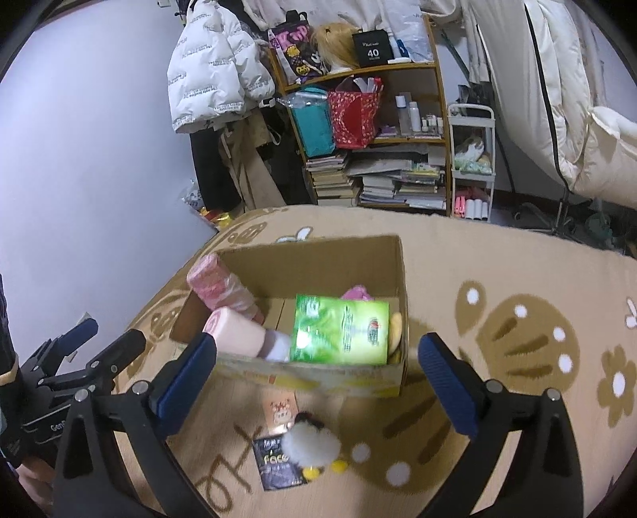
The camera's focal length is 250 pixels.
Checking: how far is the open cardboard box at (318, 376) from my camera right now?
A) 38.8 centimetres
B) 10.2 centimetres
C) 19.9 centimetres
C) 19.9 centimetres
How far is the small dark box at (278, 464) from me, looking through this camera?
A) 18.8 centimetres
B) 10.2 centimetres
A) 18.8 centimetres
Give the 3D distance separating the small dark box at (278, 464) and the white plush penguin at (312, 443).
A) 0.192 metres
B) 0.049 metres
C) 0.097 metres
B) 0.049 metres
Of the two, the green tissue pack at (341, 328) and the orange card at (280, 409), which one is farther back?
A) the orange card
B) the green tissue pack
A) the orange card
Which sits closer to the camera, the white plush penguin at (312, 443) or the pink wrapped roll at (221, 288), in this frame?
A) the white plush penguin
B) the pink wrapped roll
A) the white plush penguin
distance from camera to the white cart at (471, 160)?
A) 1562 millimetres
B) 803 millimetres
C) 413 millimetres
B) 803 millimetres
